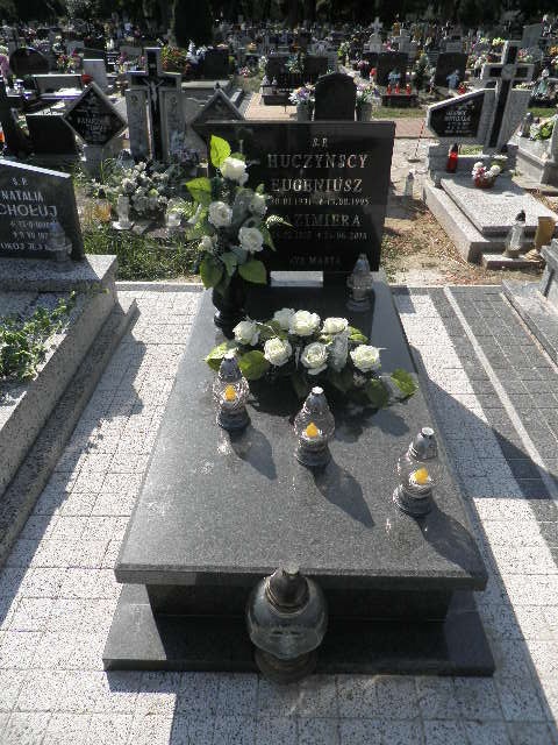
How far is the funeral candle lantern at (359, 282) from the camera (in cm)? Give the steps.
Endpoints: (360, 254), (360, 311)
Physical size ~ 26.0 cm
Apparent size = 311 - 254 = 57 px
Focal length ~ 520 px
Depth = focal length * physical size / apparent size = 520 * 26.0 / 57 = 237.2 cm
